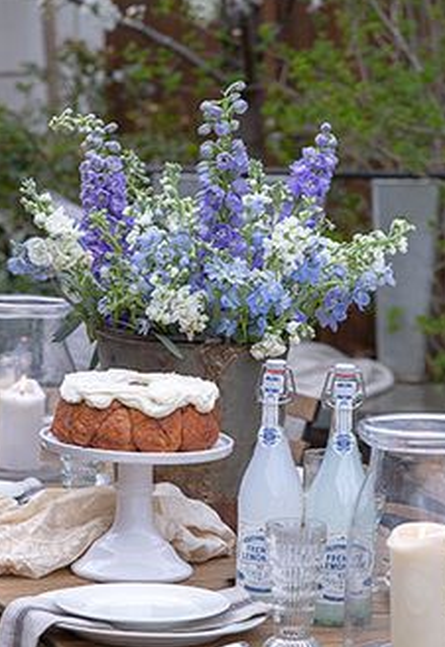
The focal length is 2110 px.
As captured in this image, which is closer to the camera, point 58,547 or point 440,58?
point 58,547

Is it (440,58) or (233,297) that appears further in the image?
(440,58)

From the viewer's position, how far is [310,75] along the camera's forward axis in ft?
25.9

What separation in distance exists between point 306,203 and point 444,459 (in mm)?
881

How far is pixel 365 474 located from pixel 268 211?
72cm

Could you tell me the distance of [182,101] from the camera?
9062 mm

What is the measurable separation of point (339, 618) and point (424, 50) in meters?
5.15

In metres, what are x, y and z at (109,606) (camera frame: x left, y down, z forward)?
(0.17, 0.43, 3.19)

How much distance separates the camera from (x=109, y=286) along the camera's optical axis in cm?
384

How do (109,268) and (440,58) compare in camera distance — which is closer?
(109,268)

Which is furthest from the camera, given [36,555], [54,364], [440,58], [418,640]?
[440,58]

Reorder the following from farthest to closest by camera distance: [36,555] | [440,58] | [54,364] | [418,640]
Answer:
[440,58], [54,364], [36,555], [418,640]

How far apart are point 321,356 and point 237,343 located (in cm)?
380

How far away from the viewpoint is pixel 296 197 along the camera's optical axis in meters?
3.84

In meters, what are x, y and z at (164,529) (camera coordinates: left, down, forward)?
(0.10, 0.35, 3.61)

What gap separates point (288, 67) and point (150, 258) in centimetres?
486

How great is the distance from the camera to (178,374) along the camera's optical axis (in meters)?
3.71

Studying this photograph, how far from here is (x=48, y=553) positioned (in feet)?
11.5

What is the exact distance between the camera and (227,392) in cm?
382

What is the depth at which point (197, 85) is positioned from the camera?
885cm

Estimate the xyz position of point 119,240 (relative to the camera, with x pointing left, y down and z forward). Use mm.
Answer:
(187, -149, 3811)

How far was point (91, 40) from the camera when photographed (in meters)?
9.39

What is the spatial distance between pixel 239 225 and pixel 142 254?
180 mm
